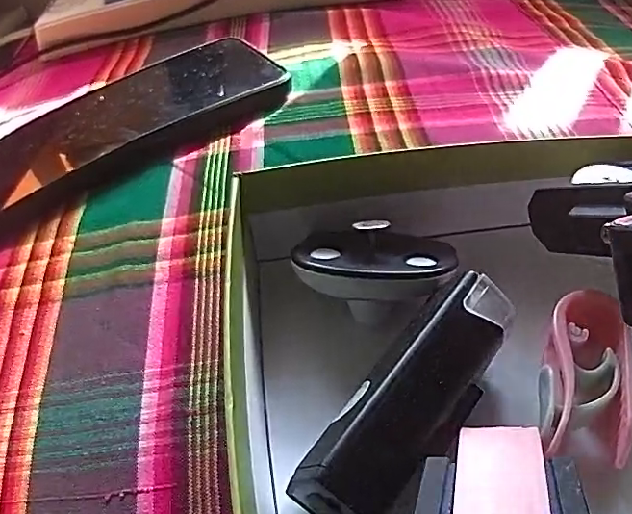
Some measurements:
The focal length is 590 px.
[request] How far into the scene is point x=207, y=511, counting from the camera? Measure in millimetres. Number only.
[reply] 138
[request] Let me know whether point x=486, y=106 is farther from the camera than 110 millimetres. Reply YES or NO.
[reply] YES.
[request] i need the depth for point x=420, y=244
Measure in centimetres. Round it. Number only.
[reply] 17
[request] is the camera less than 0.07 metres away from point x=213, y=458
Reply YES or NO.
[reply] NO.
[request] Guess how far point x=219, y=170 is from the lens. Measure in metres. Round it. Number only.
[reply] 0.24
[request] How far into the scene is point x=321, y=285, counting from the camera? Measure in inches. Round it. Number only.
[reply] 6
